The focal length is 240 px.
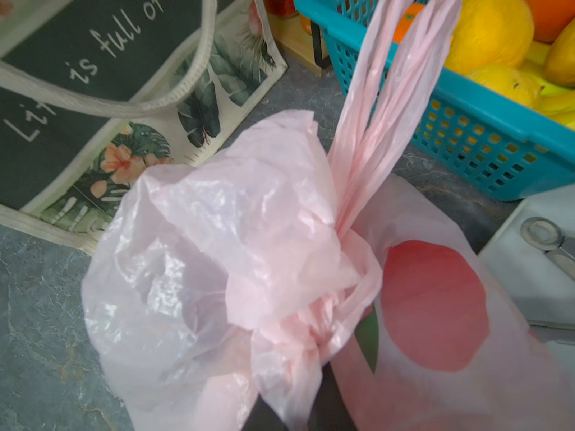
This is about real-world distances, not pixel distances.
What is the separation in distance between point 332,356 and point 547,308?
19.1 centimetres

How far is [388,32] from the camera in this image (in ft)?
0.28

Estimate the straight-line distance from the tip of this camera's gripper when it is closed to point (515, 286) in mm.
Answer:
178

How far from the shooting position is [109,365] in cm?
10.0

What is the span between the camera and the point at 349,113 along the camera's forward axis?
0.09m

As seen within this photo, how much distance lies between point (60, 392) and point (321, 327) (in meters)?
0.27

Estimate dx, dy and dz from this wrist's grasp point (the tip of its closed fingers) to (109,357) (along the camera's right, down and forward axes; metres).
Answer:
(-0.072, 0.004, 0.003)

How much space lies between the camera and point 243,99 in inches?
11.56

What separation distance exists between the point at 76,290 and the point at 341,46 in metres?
0.33

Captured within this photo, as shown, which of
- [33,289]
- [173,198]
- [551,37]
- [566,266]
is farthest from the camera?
[33,289]

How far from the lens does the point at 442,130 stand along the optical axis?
177mm

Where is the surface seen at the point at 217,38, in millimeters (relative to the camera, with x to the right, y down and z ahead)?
(-69, -166, 238)

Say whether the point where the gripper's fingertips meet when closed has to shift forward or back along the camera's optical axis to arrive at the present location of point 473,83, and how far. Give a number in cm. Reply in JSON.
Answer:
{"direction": "forward", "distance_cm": 3.1}

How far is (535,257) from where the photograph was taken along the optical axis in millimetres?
172

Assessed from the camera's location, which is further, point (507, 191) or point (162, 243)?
point (507, 191)

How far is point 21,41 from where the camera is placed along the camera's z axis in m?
0.15

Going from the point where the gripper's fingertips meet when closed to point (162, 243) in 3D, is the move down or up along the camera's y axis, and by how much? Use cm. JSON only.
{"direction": "up", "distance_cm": 3.8}

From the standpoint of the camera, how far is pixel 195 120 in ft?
0.85

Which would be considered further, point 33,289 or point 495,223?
point 33,289

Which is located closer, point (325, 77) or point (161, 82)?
point (161, 82)

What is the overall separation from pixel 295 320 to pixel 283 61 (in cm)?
31.7

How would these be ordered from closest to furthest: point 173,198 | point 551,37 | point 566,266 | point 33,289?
point 173,198 → point 566,266 → point 551,37 → point 33,289

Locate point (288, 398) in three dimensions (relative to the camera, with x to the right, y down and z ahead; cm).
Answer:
(0.1, 4.3, 6.2)

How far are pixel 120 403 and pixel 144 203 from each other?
0.677ft

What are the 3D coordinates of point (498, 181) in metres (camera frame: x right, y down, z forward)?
(0.164, -0.025, 0.178)

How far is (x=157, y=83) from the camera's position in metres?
0.22

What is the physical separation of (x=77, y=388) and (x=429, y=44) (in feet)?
1.08
